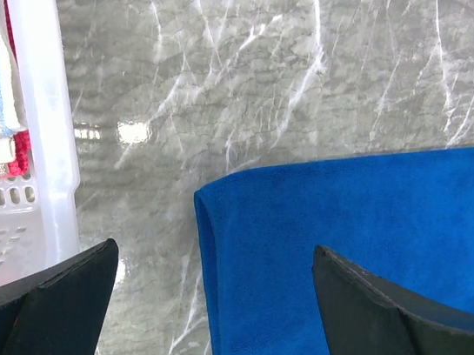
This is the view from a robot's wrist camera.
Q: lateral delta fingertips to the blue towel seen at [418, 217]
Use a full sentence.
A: The TCP must translate sideways to align with the blue towel seen at [418, 217], by 175 mm right.
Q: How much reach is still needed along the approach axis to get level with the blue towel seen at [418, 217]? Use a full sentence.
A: In the pointing direction, the distance still to close between the jaws and the blue towel seen at [418, 217] is 108 mm.
